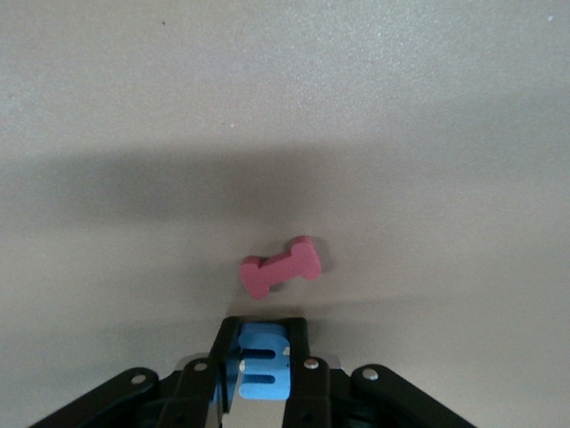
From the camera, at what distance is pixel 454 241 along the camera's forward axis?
143 mm

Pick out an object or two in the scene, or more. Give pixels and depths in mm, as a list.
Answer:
- red letter (280, 266): 140 mm

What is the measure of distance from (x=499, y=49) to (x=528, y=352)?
133 mm

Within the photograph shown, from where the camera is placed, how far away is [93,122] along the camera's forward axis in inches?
5.20

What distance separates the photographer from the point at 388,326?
0.511ft

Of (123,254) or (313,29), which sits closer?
(313,29)

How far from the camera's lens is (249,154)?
13.5 cm

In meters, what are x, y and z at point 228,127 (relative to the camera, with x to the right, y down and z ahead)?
(-0.022, -0.034, 0.132)

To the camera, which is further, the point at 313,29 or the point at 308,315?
the point at 308,315

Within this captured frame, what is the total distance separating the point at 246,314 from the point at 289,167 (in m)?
0.069

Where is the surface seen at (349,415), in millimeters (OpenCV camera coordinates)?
(19, 61, 105)

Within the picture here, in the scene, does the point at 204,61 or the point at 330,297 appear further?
the point at 330,297

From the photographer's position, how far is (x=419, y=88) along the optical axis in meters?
0.127

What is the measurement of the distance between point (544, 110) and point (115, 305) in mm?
194

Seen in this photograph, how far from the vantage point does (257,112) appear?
13.0 centimetres

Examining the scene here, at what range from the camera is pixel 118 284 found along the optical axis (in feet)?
0.498

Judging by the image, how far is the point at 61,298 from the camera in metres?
0.154

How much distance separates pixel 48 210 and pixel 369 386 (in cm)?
14.1
